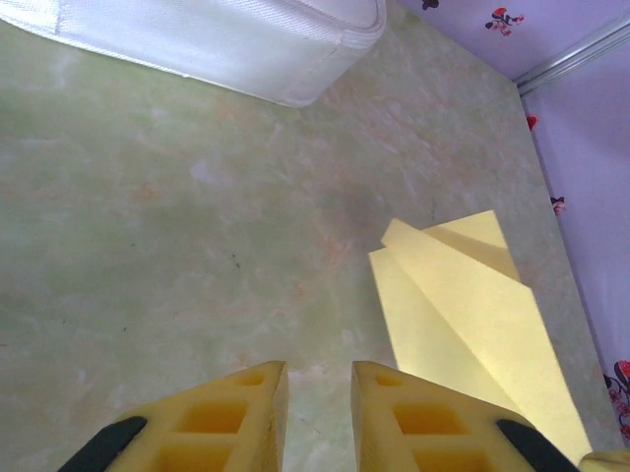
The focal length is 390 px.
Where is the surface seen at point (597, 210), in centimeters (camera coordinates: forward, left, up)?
(65.4, -48.2, 4.2)

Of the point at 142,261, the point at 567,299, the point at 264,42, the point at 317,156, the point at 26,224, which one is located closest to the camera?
the point at 26,224

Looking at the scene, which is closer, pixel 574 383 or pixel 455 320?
pixel 455 320

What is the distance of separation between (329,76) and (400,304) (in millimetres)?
181

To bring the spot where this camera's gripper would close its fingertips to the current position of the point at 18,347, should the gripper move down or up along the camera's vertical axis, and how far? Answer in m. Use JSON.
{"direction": "down", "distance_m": 0.022}

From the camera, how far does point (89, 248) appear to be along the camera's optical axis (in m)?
0.207

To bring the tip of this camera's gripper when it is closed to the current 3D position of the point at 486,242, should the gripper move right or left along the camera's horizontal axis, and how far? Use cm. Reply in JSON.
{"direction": "right", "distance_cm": 11.4}

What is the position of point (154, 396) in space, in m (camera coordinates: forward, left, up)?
(0.206, 0.086, -0.086)

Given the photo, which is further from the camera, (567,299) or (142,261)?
(567,299)

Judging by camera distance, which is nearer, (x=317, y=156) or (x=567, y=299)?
(x=317, y=156)

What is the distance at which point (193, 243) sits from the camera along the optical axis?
244mm

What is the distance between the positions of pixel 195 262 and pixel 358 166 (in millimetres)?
190

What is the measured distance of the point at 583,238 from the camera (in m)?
0.667

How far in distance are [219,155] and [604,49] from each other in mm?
727

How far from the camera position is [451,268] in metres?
0.254

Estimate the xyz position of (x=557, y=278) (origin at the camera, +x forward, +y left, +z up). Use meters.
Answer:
(0.586, -0.371, -0.066)

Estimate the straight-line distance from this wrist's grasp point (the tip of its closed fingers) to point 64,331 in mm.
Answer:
158

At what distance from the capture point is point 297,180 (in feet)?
1.031

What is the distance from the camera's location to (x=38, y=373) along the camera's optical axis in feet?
0.588

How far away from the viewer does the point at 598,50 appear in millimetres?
658

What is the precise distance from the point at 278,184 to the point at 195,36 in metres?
0.114

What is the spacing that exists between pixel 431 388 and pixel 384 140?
0.360 metres

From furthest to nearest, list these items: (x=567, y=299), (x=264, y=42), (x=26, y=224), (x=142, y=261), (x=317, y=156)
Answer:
1. (x=567, y=299)
2. (x=317, y=156)
3. (x=264, y=42)
4. (x=142, y=261)
5. (x=26, y=224)

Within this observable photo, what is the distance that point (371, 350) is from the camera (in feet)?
1.019

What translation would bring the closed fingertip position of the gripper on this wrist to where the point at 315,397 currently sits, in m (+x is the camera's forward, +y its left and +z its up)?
(0.171, 0.001, -0.082)

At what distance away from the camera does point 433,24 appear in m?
0.587

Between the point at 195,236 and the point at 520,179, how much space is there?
54.4 centimetres
